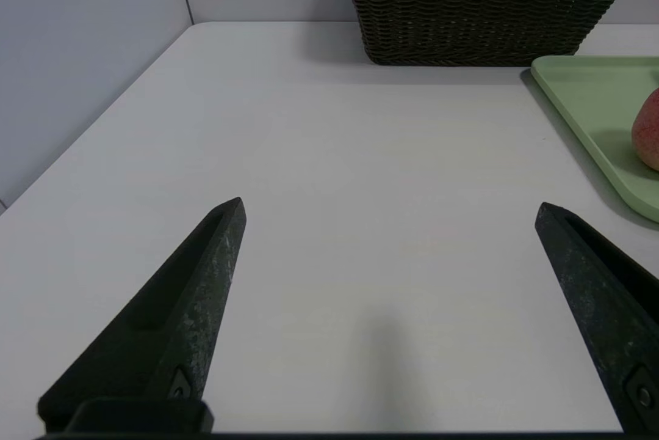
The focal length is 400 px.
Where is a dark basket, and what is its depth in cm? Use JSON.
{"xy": [421, 32], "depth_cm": 40.4}
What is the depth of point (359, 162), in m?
0.304
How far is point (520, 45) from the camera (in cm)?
41.7
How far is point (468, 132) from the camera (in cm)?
33.5
